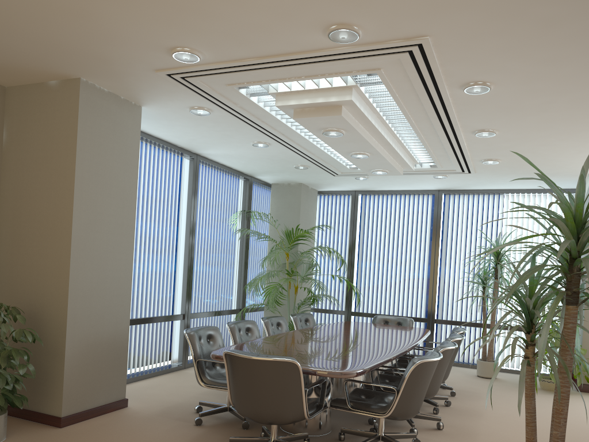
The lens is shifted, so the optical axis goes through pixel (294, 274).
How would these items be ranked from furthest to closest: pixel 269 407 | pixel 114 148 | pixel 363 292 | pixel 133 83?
pixel 363 292
pixel 114 148
pixel 133 83
pixel 269 407

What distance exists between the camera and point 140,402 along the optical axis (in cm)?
534

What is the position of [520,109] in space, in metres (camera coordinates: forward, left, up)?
(4.54, -2.03, 1.48)

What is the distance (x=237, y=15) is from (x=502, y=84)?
216cm

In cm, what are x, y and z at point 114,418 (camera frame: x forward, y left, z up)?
(475, 169, -134)

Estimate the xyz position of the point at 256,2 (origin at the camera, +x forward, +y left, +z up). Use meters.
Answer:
(2.98, 0.22, 1.60)

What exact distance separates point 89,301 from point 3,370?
0.91 m

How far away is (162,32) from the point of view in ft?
11.3

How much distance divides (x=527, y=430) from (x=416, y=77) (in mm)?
2816

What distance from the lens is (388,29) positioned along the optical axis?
3214 millimetres

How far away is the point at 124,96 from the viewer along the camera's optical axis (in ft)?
15.8

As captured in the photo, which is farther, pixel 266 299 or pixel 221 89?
pixel 266 299

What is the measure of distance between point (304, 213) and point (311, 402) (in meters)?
5.49

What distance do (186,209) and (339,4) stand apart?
15.0ft

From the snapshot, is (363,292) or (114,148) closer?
(114,148)

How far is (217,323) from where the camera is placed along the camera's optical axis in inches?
322

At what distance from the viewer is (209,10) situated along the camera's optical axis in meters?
3.10

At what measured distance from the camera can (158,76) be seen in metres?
4.25

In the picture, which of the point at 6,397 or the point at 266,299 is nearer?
the point at 6,397

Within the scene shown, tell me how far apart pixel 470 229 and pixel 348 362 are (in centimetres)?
545

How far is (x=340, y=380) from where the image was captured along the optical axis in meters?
5.65

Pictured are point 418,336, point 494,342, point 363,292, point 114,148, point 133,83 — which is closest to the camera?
point 133,83

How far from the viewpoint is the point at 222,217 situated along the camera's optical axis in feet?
26.7
